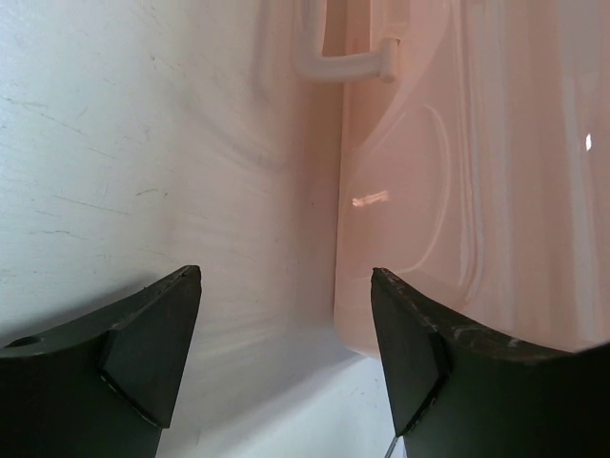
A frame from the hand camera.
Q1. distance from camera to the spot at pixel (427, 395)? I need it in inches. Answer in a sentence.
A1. The depth of the spot at pixel (427, 395) is 3.3 inches.

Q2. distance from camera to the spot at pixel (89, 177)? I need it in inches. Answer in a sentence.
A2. The depth of the spot at pixel (89, 177) is 4.7 inches.

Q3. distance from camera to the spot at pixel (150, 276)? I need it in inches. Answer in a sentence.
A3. The depth of the spot at pixel (150, 276) is 5.7 inches.

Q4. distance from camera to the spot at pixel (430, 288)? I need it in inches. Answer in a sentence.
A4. The depth of the spot at pixel (430, 288) is 7.9 inches.

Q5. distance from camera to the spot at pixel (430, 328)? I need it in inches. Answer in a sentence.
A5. The depth of the spot at pixel (430, 328) is 3.3 inches.

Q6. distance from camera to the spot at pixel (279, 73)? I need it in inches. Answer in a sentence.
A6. The depth of the spot at pixel (279, 73) is 9.4 inches.

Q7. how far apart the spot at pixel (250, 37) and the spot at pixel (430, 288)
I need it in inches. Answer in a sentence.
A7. A straight line from the spot at pixel (250, 37) to the spot at pixel (430, 288) would be 6.7 inches long.

